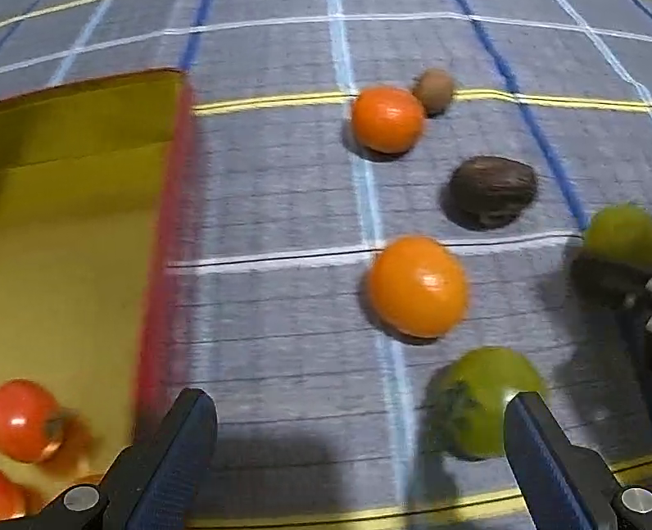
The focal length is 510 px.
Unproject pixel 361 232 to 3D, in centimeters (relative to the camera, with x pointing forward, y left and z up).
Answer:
(22.2, -1.6, 1.4)

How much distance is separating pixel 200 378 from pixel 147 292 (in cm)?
5.1

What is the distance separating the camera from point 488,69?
298 mm

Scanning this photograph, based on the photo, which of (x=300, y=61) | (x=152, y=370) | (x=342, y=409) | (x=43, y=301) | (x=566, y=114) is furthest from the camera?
(x=300, y=61)

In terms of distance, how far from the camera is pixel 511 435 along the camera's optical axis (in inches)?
4.23

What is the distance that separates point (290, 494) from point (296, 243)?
106 mm

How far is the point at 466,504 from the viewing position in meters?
0.15

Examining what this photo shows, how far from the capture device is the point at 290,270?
0.21 m

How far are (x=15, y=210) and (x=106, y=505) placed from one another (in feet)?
0.73

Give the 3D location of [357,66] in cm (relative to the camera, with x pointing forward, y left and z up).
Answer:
(29.9, -1.9, 12.5)

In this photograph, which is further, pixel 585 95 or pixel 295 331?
pixel 585 95

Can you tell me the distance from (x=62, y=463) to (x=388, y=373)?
5.15 inches

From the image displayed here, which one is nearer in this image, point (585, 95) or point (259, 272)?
point (259, 272)

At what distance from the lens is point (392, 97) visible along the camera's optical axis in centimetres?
23.2

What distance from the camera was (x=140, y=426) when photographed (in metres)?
0.12

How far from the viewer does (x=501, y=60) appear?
30.4 cm

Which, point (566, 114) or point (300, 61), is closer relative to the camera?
point (566, 114)

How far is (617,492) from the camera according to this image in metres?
0.07

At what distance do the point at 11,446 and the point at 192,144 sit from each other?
147 mm

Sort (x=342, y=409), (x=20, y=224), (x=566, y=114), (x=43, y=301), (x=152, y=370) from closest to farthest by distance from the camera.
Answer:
(x=152, y=370), (x=342, y=409), (x=43, y=301), (x=20, y=224), (x=566, y=114)

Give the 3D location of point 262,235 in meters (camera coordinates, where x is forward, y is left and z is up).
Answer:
(0.223, 0.028, 0.013)

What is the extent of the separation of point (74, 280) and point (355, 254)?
128 mm

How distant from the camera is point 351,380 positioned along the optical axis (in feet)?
0.60
